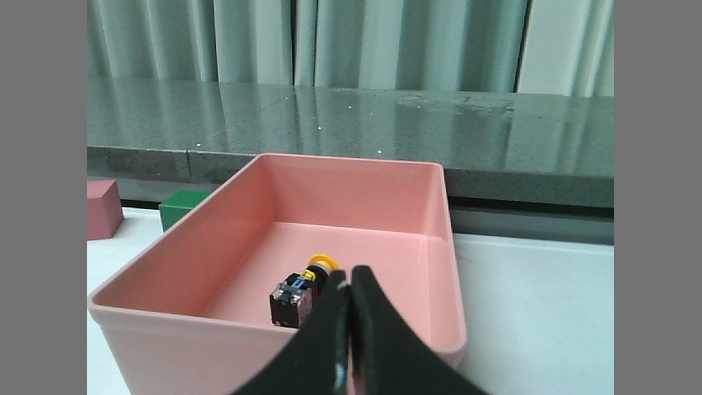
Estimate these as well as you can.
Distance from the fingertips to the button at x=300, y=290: 257 mm.
